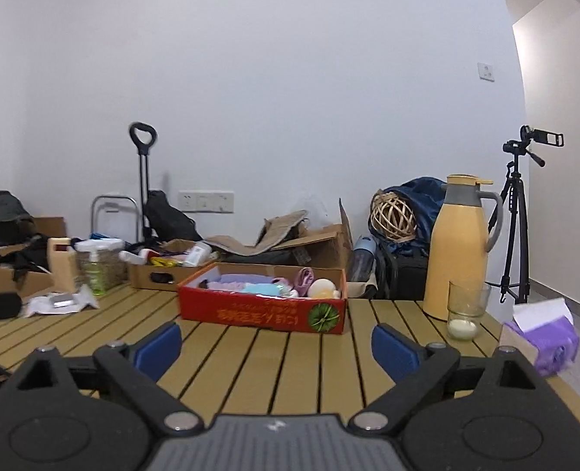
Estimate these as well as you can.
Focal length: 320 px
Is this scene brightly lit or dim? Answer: Brightly lit
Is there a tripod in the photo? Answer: Yes, on the right
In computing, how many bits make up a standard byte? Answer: A standard byte is made up of eight bits.
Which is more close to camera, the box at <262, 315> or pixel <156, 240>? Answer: The box at <262, 315>.
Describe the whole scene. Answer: A wooden-slatted surface holds a red open box filled with assorted items, with cardboard and other clutter behind it. A yellow jug with a grey handle and a black tripod stand to the right, in front of a plain pale wall. Two dark gripper fingers reach in from the bottom of the view.
